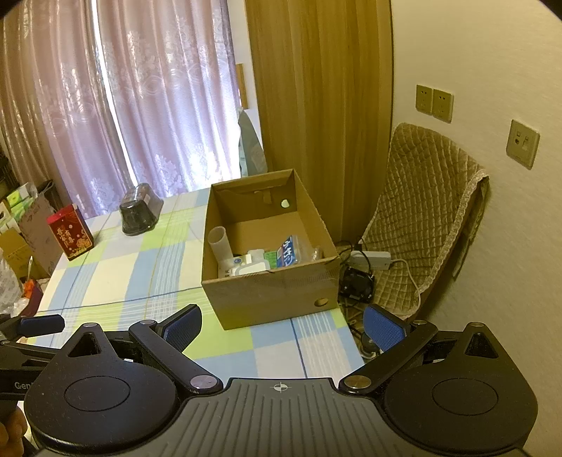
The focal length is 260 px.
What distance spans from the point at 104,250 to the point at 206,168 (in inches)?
44.35

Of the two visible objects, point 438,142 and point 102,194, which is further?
point 102,194

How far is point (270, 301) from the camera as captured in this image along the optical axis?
16.55 inches

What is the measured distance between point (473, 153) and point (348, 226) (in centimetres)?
68.5

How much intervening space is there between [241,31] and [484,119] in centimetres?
87.7

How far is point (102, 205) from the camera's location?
1.59m

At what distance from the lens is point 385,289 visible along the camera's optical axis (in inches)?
35.13

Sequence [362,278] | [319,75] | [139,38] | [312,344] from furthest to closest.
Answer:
[139,38], [362,278], [319,75], [312,344]

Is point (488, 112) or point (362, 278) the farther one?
point (362, 278)

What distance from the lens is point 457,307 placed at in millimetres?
713

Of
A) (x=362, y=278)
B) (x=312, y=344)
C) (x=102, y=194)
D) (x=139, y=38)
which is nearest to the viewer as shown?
(x=312, y=344)

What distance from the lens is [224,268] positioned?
51.7cm

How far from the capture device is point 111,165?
1469 millimetres

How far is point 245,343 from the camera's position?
432 mm

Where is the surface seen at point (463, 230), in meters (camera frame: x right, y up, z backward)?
(0.531, 0.036, -0.631)

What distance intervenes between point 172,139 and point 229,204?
1175 mm

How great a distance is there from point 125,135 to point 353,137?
139.5 centimetres

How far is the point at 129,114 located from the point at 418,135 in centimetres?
160.2

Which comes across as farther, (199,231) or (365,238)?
(365,238)

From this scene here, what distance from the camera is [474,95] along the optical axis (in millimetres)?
456

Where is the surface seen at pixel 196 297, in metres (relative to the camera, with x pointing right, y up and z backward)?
(-0.174, -0.114, -0.523)

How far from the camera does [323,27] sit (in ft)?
2.02

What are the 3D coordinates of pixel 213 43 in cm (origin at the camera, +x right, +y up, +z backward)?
(-39.0, 115.7, -116.3)
